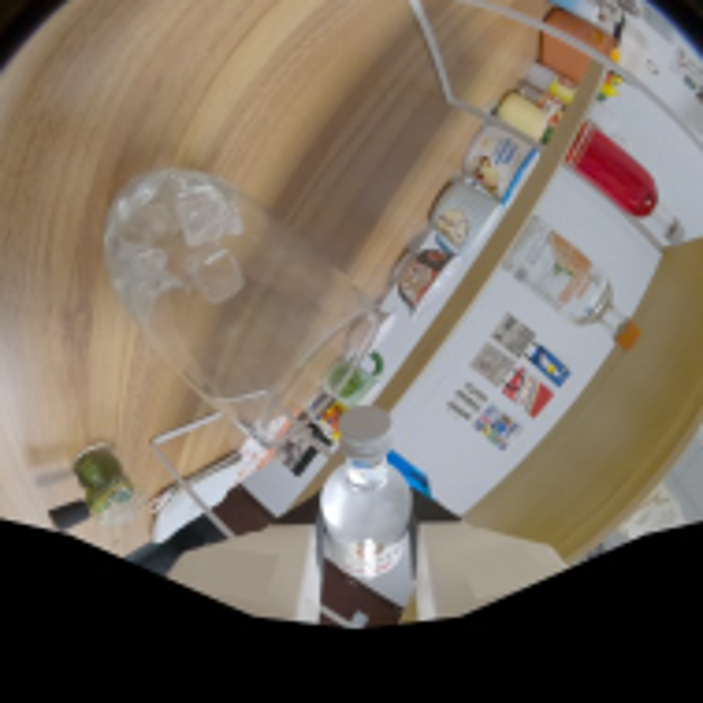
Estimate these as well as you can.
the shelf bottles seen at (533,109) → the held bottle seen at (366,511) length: 647 millimetres
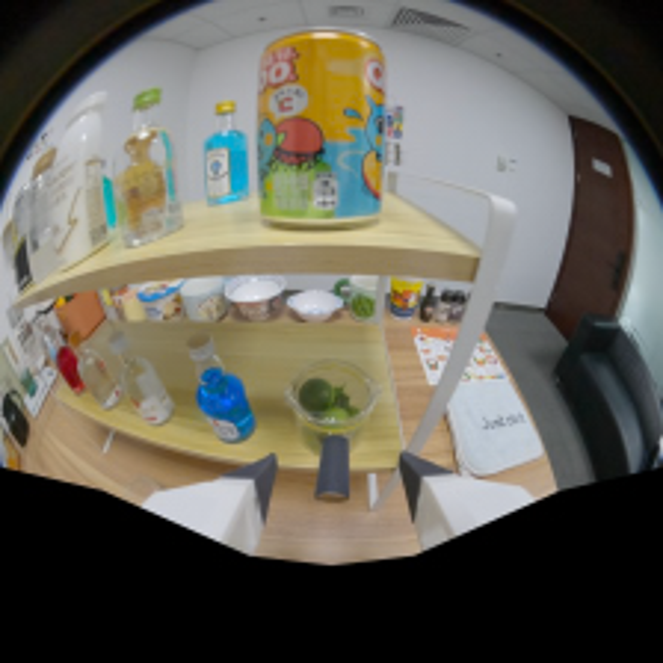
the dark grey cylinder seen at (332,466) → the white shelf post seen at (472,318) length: 112 millimetres
